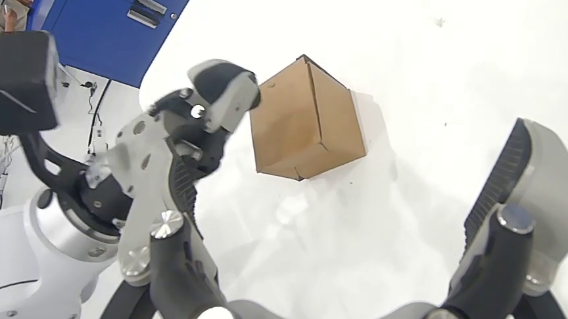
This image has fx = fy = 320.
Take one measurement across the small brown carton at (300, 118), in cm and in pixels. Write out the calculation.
True span ~ 11.1 cm
Opposite edges: (251, 130), (355, 105)
Span in the image = sqrt((355 - 251)**2 + (130 - 105)**2) = 107 px
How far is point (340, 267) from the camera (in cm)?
30.4
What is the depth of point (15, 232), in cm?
21.0
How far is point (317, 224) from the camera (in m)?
0.330
